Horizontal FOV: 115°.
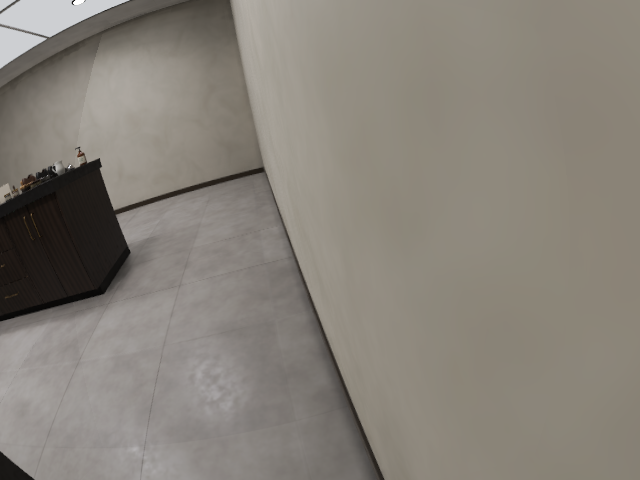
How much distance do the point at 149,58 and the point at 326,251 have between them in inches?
181.61

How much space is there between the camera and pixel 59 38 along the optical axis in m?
2.659

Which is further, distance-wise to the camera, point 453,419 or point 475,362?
point 453,419

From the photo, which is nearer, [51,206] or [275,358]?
[275,358]

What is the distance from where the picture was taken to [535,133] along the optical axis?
0.091 metres

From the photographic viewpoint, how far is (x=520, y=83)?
8.9 cm

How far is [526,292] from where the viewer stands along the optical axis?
0.381ft

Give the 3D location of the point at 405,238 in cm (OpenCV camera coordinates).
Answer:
(6.6, -0.1, 23.9)

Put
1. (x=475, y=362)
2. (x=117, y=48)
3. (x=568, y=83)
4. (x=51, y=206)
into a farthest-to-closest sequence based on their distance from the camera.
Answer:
(x=117, y=48)
(x=51, y=206)
(x=475, y=362)
(x=568, y=83)

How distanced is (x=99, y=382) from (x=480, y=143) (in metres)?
1.757

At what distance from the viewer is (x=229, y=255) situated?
7.392ft

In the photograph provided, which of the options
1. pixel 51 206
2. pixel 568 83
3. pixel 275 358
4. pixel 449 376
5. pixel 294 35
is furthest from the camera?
pixel 51 206

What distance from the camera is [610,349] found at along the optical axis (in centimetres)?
7.2

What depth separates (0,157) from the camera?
331.6 cm

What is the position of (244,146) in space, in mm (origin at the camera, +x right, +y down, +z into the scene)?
(-1108, -1372, 4438)

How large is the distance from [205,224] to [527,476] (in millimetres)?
3133

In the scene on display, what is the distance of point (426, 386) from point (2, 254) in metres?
2.943

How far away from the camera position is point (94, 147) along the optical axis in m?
3.835

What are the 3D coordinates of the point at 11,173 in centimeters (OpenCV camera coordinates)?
(-523.5, -112.8, 349.2)

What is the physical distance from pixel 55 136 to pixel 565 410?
5.725 metres

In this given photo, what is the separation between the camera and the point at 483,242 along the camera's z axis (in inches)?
5.58

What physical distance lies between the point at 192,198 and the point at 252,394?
3.507m

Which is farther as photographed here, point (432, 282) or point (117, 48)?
point (117, 48)
